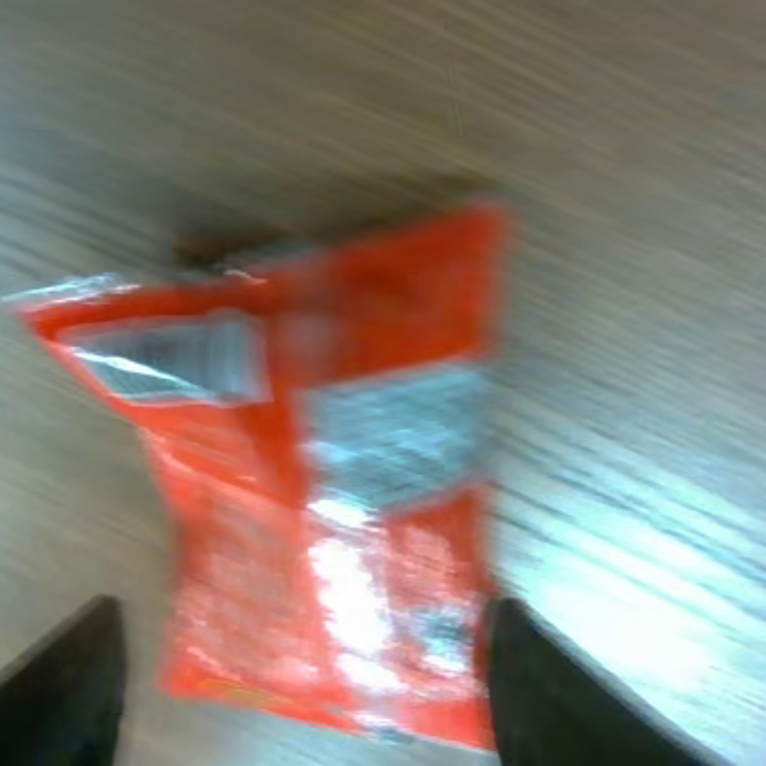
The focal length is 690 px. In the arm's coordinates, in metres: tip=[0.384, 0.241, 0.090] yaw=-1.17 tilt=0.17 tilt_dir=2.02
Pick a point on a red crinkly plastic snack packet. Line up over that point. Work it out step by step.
Red crinkly plastic snack packet: pixel (292, 371)
Spot straight below the gripper: (356, 399)
Gap right in the picture ≈ -0.015 m
Gap up in the picture ≈ 0.006 m
Picture right, in the arm's axes = (cos(yaw), sin(yaw)) = (cos(-1.17), sin(-1.17)) = (0.390, -0.921)
Picture up, in the arm's axes = (-sin(yaw), cos(yaw)) = (0.921, 0.390)
Move = gap right · picture right + gap up · picture up = -0.015 · (0.390, -0.921) + 0.006 · (0.921, 0.390) = (0.000, 0.016) m
Goal = tip + move = (0.384, 0.241) + (0.000, 0.016) = (0.384, 0.257) m
Length of the move = √(0.000² + 0.016²) = 0.016 m
Lined up before moving (within 0.02 m)? 0.016 < 0.02, so yes
